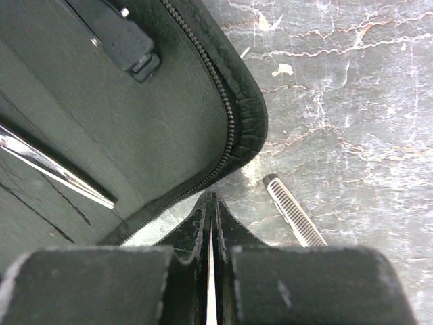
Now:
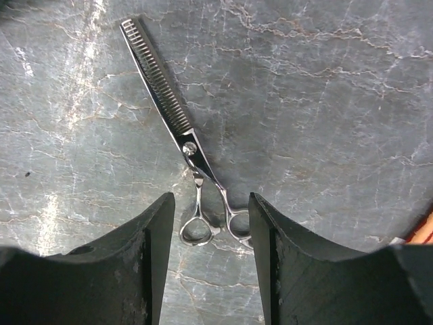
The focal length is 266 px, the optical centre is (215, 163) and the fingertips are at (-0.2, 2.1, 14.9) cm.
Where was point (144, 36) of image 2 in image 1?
[282, 186]
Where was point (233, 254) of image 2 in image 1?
out of view
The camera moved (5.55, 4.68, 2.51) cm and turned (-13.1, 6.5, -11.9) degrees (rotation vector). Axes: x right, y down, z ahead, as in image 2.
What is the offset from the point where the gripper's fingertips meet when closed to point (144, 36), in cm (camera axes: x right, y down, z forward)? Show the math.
In image 1: (282, 186)
Lens distortion: small
Without the rotation = (282, 186) rotated by (13.1, -6.5, 11.9) degrees = (251, 135)
Disparity in x = 251 − 144 = 107 px
Pixels from centre = 251 − 215 = 36 px
Depth = (focal length × move right − pixels from centre × move ahead) / disparity = (266 × 5.55 − 36 × 2.51) / 107 = (1476.3 − 90.36) / 107 = 1385.94 / 107 = 13.0 cm
Right of the camera = (x − centre x) × depth / focal length = (144 − 215) × 13.0 / 266 = -3.5 cm
Down from the camera = (y − centre y) × depth / focal length = (36 − 163) × 13.0 / 266 = -6.2 cm
From the fingertips = (right, down, depth) − fingertips = (-3.5, -6.2, 13.0) − (-0.2, 2.1, 14.9) = (-3.3, -8.3, -1.9) cm
If I closed now, would that point be between the fingertips? no
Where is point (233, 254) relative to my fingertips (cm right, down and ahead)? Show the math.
In image 1: out of view, so can't triangulate
Depth by eye ≈ 20.0 cm
Right of the camera = (x − centre x) × depth / focal length = (233 − 215) × 20.0 / 266 = 1.4 cm
Down from the camera = (y − centre y) × depth / focal length = (254 − 163) × 20.0 / 266 = 6.8 cm
From the fingertips = (right, down, depth) − fingertips = (1.4, 6.8, 20.0) − (-0.2, 2.1, 14.9) = (1.6, 4.7, 5.1) cm
If I closed now, would that point be between the fingertips? no
